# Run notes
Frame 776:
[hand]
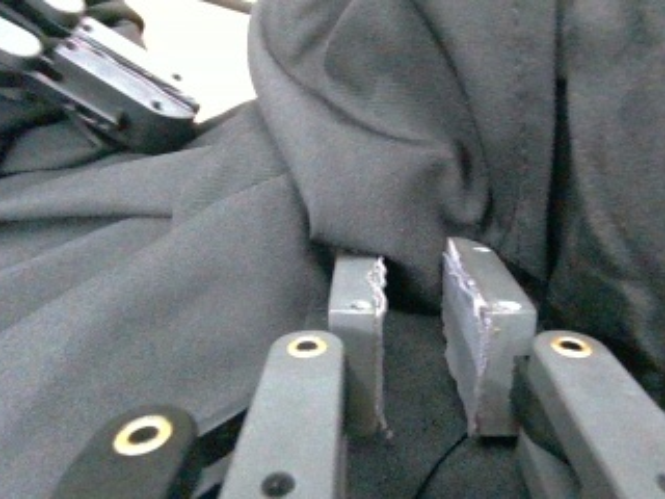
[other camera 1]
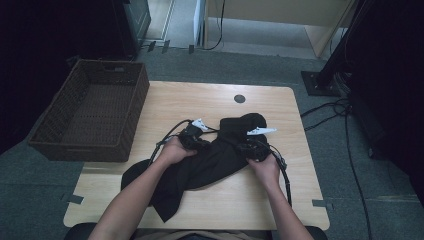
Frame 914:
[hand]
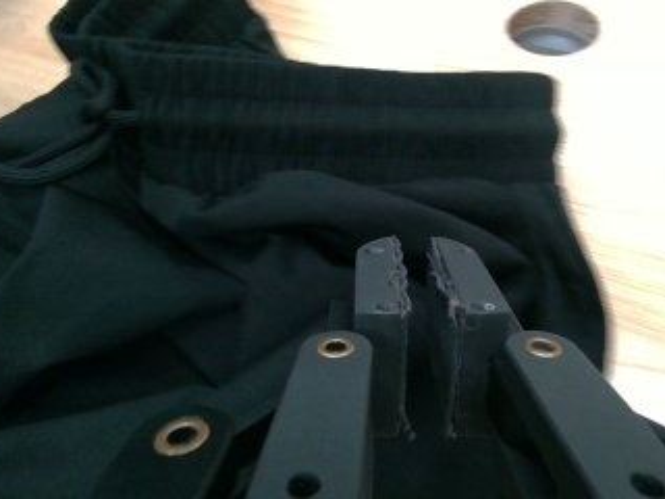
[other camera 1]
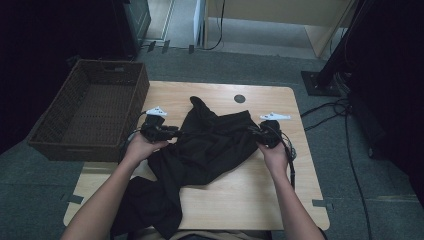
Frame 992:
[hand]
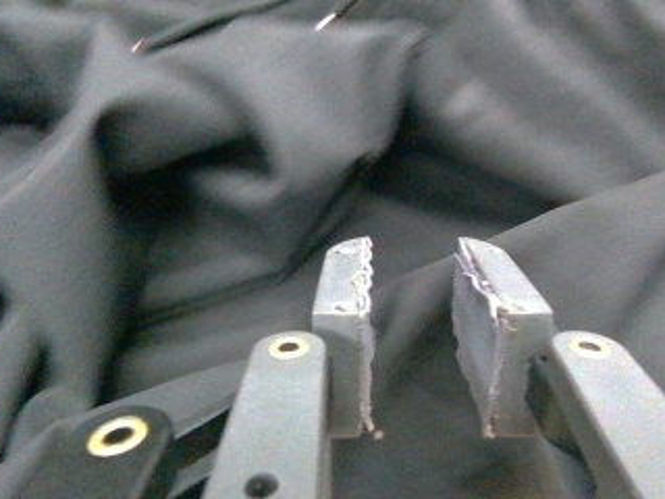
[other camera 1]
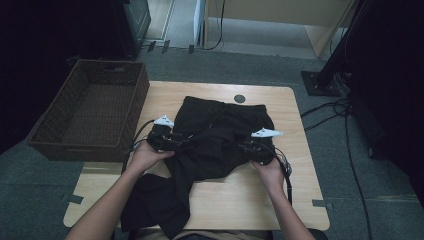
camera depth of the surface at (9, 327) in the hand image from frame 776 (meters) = 0.141
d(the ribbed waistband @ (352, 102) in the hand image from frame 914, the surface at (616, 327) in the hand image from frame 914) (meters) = 0.127
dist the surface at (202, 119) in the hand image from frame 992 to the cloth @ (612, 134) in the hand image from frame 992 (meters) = 0.156
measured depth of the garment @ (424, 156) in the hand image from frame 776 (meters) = 0.100
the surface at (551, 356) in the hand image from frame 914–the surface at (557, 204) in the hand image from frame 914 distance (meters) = 0.116
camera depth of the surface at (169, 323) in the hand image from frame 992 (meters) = 0.174
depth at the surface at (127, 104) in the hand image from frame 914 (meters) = 0.194
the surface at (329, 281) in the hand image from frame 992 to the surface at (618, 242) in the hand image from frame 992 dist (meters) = 0.109
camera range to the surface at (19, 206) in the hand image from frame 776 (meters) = 0.177
